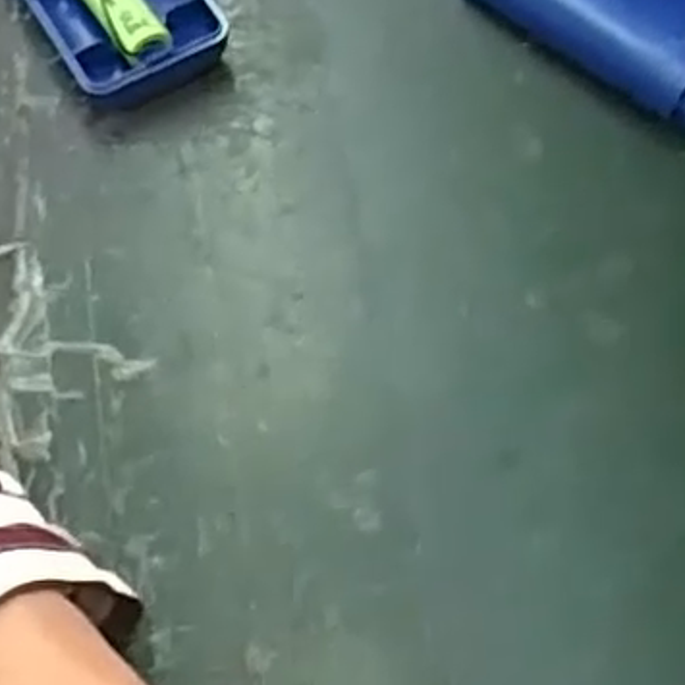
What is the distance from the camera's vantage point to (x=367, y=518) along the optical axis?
11.22 inches

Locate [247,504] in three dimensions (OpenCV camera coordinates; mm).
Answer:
(-23, 39, 288)

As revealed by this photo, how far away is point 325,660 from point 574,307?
4.34 inches

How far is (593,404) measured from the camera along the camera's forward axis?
0.964 ft

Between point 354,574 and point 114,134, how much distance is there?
14.4cm

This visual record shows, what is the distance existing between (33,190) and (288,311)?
0.081m

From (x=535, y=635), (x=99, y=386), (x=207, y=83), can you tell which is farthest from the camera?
(x=207, y=83)

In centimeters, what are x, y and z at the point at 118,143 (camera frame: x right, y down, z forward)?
(-6.4, -5.7, 33.3)

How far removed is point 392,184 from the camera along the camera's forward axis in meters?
0.325

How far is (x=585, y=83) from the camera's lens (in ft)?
1.110

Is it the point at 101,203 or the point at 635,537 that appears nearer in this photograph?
the point at 635,537

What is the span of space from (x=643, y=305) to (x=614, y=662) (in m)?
0.093

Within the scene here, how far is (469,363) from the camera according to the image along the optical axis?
0.299 m

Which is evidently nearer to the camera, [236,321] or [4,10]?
[236,321]

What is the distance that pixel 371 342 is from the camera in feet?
0.995

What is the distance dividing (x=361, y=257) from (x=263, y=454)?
0.060 metres

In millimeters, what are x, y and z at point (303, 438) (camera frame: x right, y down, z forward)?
(-10, 24, 295)

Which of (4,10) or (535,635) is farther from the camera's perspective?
(4,10)

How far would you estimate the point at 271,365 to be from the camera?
0.304 m

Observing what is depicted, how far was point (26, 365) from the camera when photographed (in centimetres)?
30.4

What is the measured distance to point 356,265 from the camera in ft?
1.024

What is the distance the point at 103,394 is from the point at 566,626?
128mm

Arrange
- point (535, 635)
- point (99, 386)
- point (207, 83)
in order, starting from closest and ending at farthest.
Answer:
point (535, 635), point (99, 386), point (207, 83)
